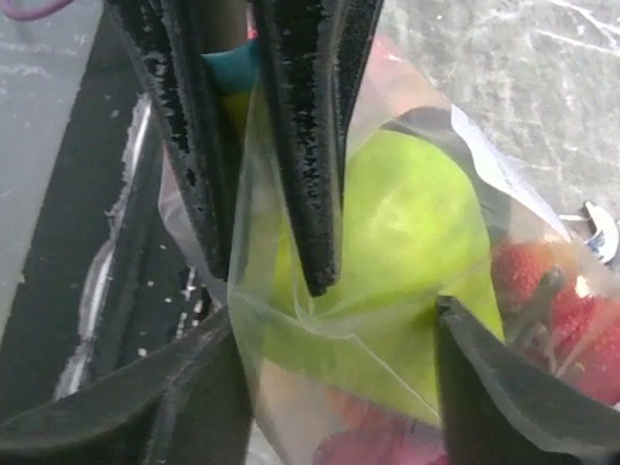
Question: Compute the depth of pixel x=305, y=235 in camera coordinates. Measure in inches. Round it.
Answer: 4

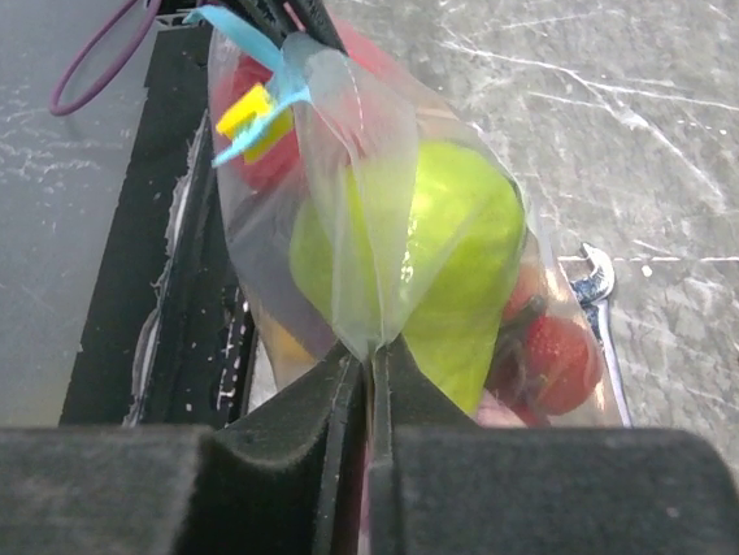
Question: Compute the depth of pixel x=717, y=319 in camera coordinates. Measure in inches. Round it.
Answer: 13

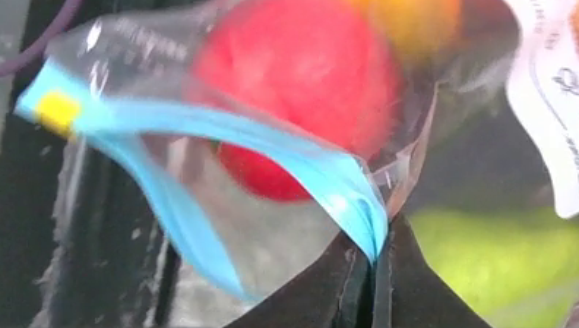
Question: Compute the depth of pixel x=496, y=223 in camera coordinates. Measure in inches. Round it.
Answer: 8

